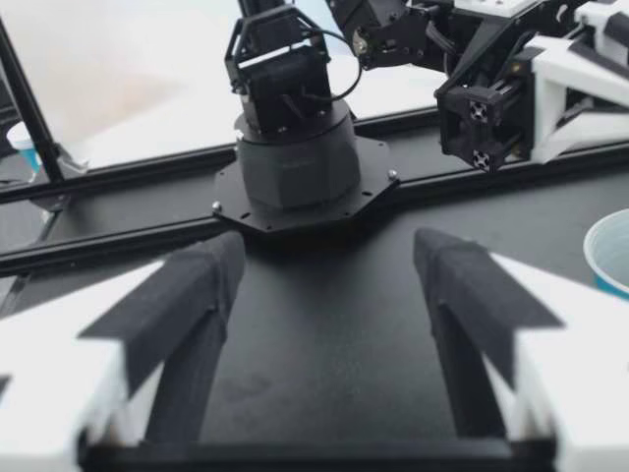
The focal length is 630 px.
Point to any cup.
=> (608,256)
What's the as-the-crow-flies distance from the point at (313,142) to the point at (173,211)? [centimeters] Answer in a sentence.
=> My estimate is 21.2 centimetres.
